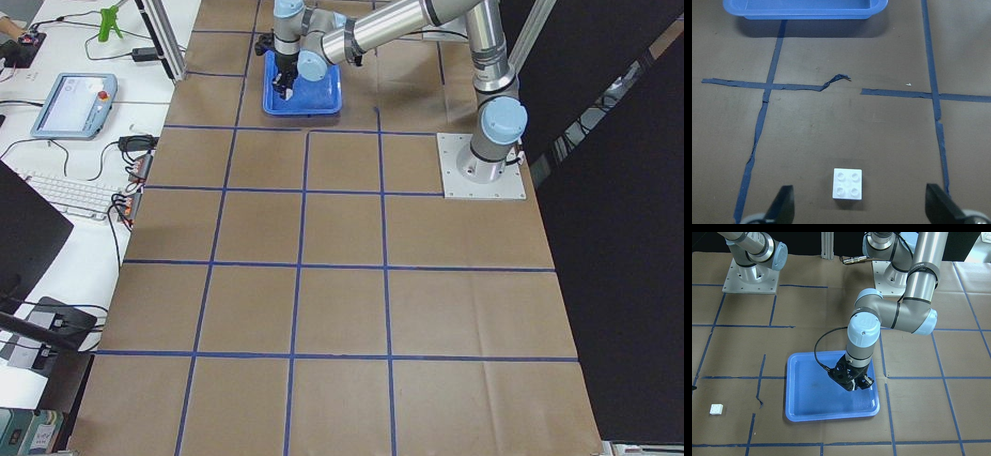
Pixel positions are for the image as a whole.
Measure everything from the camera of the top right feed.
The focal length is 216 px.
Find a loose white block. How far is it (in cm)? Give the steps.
Pixel: (847, 183)
Opposite edges: (846, 199), (848, 169)
Apparent size = sqrt((848 - 846)^2 + (199 - 169)^2) = 30 px
Physical size ≈ 3.2 cm
Distance from the camera = focal length * physical size / apparent size = 216 * 3.2 / 30 = 23.0 cm
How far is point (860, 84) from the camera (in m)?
0.314
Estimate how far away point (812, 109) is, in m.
0.298
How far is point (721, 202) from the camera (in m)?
0.252
